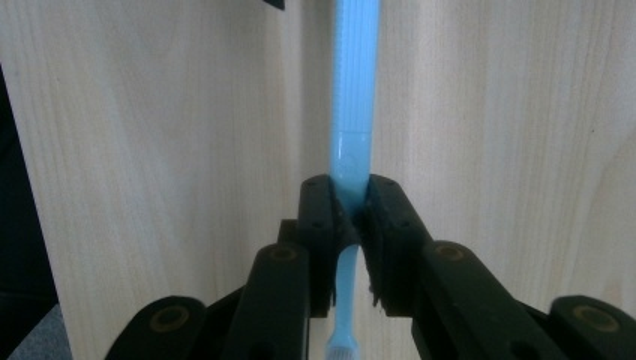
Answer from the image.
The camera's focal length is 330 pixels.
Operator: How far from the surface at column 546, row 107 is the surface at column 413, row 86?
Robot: 6 centimetres
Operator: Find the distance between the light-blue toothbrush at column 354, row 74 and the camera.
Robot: 8 centimetres
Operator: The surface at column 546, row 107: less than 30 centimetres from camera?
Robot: Yes
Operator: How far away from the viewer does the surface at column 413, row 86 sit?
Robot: 14 centimetres
